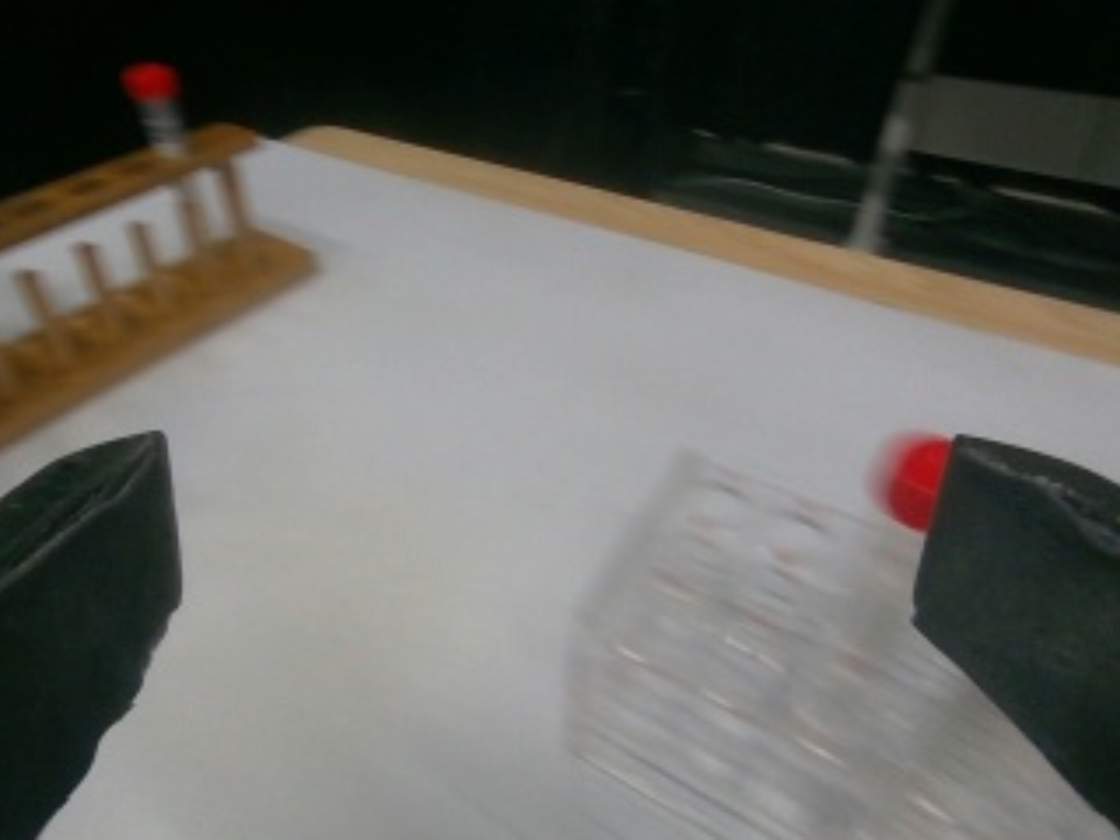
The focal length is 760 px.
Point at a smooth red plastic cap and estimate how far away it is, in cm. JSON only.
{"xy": [918, 456], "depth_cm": 16.3}
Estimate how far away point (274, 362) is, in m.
0.419
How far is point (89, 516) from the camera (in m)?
0.070
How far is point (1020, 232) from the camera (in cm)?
173.9
